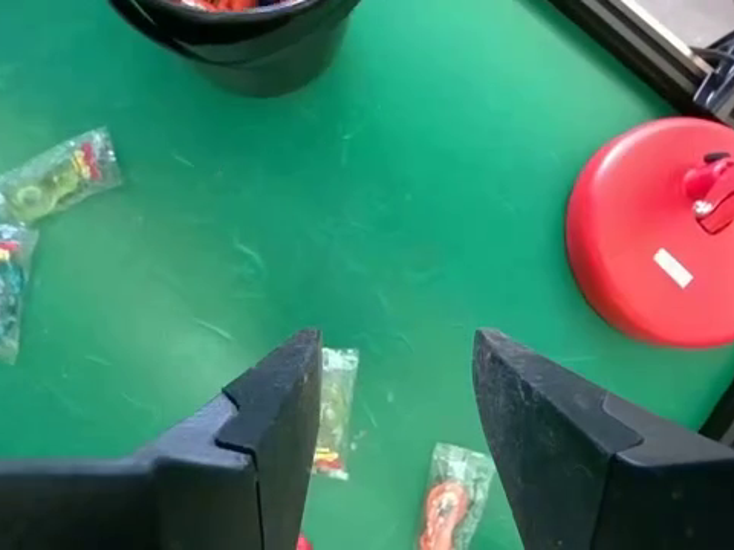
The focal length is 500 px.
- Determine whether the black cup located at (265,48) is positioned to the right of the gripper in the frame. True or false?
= False
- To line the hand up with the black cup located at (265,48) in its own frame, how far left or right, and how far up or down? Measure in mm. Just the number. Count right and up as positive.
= [-54, 71]
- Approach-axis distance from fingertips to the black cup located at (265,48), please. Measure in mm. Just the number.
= 142
